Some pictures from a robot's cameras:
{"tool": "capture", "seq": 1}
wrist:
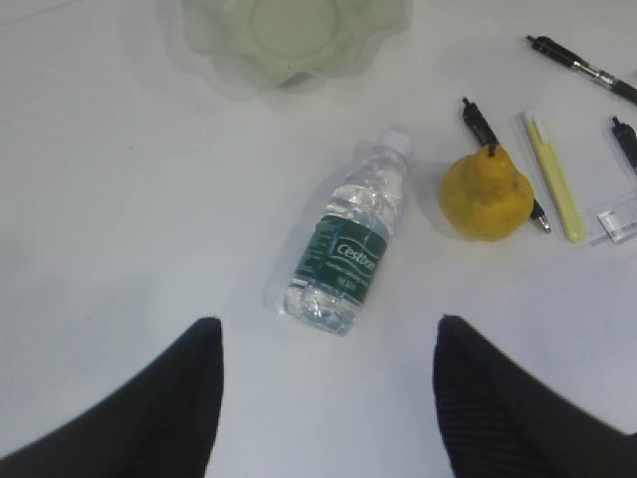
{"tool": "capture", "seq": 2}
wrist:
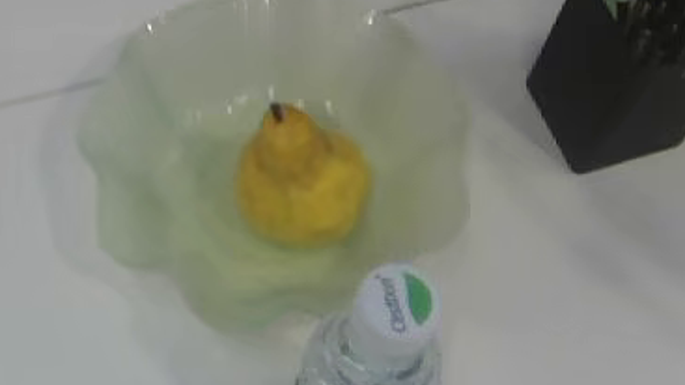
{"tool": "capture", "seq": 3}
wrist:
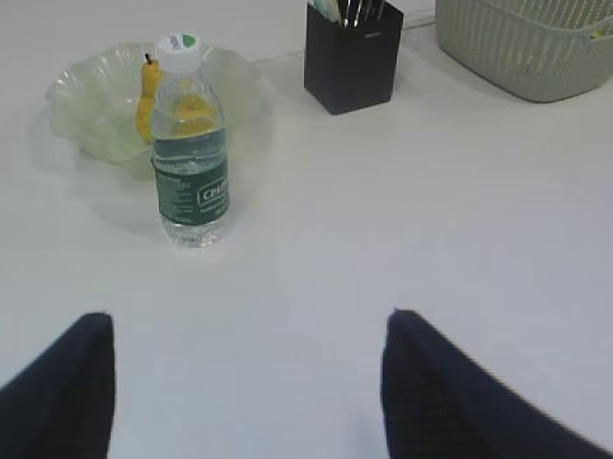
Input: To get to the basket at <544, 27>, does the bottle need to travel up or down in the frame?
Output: up
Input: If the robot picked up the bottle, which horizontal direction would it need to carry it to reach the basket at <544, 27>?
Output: right
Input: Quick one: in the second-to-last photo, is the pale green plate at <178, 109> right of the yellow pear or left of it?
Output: left
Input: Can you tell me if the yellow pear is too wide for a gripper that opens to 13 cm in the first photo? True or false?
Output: False.
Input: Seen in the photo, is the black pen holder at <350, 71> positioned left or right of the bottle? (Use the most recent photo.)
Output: right
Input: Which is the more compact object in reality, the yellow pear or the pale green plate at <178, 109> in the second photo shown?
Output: yellow pear
